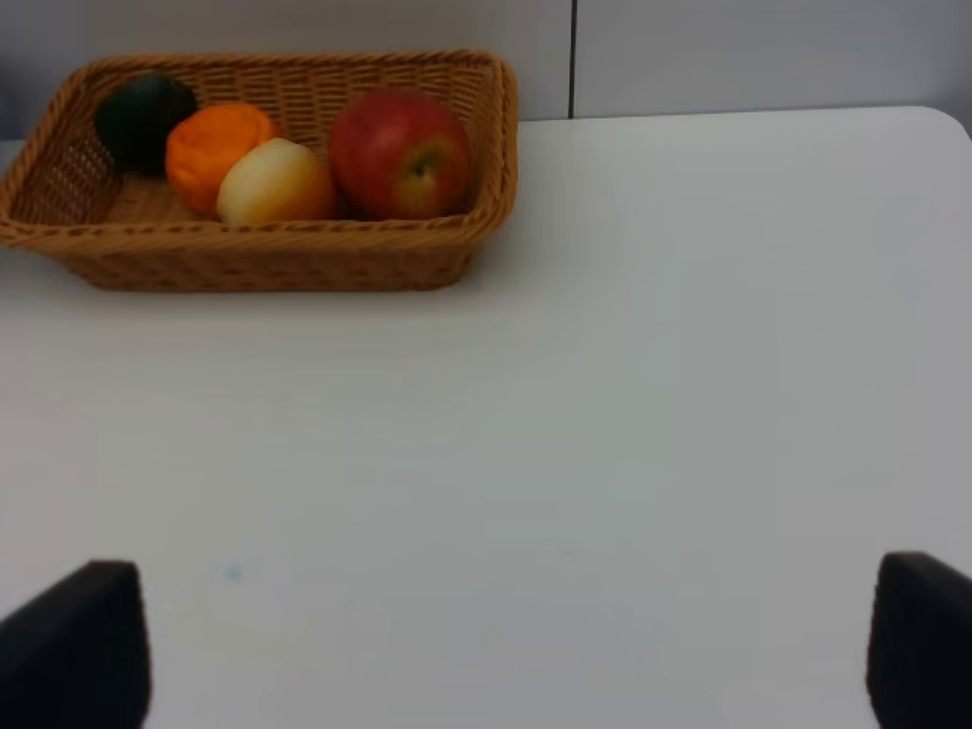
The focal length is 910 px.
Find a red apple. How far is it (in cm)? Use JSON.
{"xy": [400, 151], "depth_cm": 52.5}
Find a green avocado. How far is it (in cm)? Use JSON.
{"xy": [137, 117], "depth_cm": 59.5}
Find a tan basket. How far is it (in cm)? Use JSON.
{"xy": [119, 228], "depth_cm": 50.2}
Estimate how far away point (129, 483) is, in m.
0.470
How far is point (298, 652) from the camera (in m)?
0.404
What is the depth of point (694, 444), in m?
0.474
